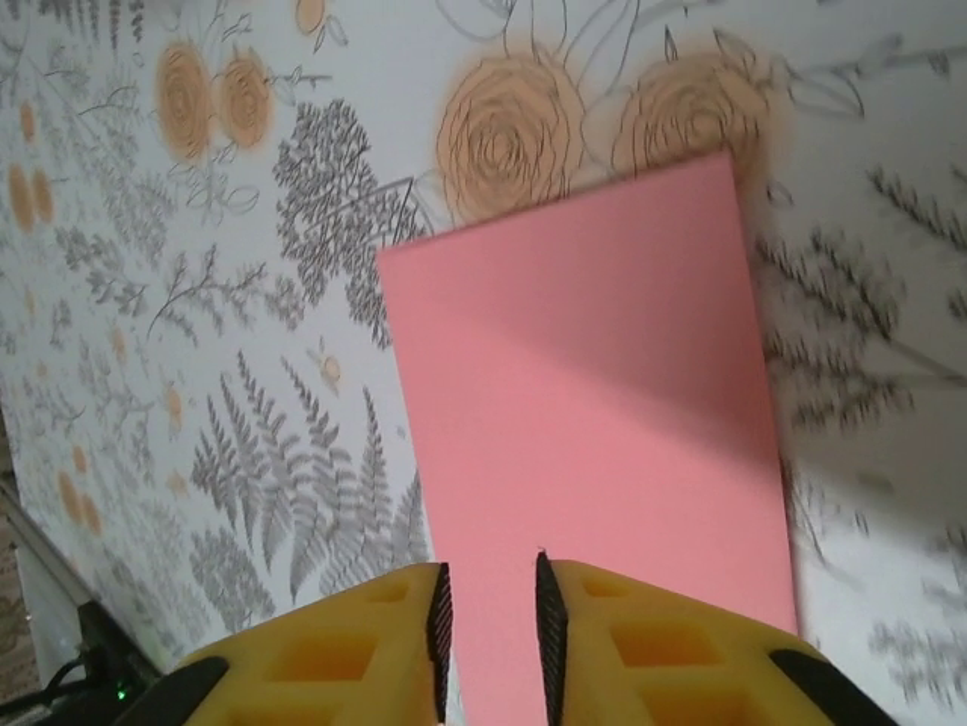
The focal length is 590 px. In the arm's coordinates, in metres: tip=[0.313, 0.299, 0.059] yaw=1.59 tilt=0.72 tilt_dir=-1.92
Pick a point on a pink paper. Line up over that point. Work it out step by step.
Pink paper: at (582, 369)
Spot straight below the gripper: (626, 492)
Gap right in the picture ≈ -0.010 m
Gap up in the picture ≈ 0.026 m
Picture right, in the arm's axes = (cos(yaw), sin(yaw)) = (cos(1.59), sin(1.59)) = (-0.019, 1.000)
Picture up, in the arm's axes = (-sin(yaw), cos(yaw)) = (-1.000, -0.019)
Move = gap right × picture right + gap up × picture up = -0.010 × (-0.019, 1.000) + 0.026 × (-1.000, -0.019) = (-0.026, -0.010) m
New position = tip + move = (0.313, 0.299) + (-0.026, -0.010) = (0.287, 0.289) m
Length of the move = √((-0.026)² + (-0.010)²) = 0.028 m
Lined up before the move (within 0.02 m)? 0.028 ≥ 0.02, so no
